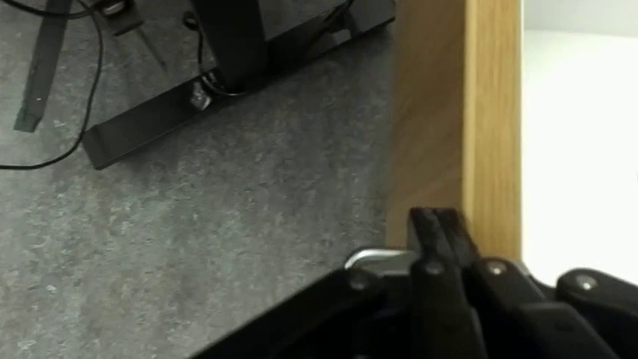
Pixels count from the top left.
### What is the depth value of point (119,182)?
102.9 centimetres

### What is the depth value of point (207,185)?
103.6 centimetres

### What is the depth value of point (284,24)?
108.0 centimetres

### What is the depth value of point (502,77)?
16.3 centimetres

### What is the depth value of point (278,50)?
103.3 centimetres

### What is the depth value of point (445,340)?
9.4 centimetres

